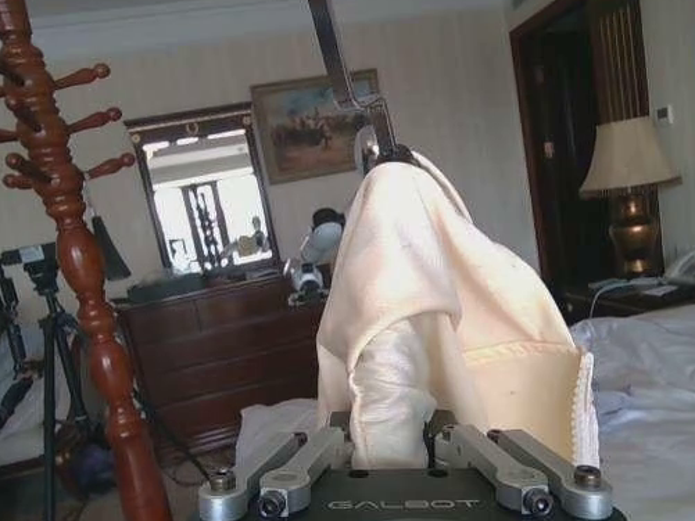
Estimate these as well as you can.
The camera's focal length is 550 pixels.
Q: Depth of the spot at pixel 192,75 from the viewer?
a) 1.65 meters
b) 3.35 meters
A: b) 3.35 meters
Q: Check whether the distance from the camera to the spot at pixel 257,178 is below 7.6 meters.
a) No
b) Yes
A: b) Yes
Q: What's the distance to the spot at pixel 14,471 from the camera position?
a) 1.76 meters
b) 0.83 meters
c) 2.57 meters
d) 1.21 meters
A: c) 2.57 meters
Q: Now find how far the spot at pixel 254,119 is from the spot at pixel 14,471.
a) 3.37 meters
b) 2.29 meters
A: b) 2.29 meters
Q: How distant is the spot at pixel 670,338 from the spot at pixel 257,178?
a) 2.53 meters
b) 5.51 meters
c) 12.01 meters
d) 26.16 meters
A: a) 2.53 meters
